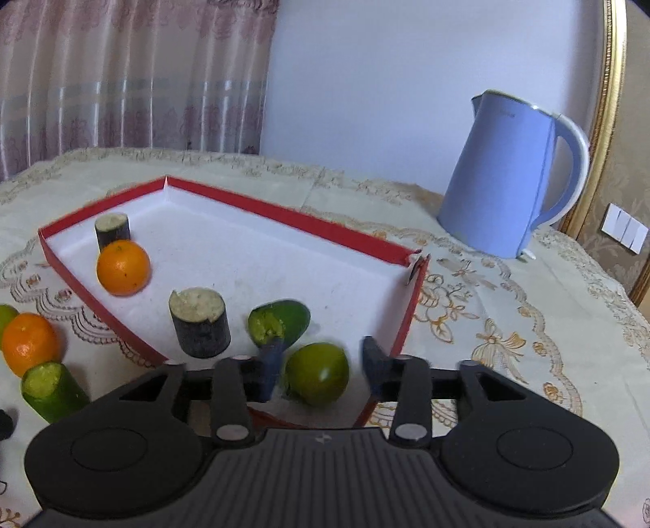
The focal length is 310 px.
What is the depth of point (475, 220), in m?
0.382
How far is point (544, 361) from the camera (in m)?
0.216
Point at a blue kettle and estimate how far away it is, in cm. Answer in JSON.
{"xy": [490, 208], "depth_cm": 36.5}
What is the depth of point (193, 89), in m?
0.889
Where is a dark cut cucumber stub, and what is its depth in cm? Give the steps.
Location: (285, 319)
Edges: (247, 323), (309, 323)
Size in the image = 309 - 247 = 62 px
True size ≈ 3.8 cm
Depth = focal length * true size / size in the image = 310 * 3.8 / 62 = 19.0 cm
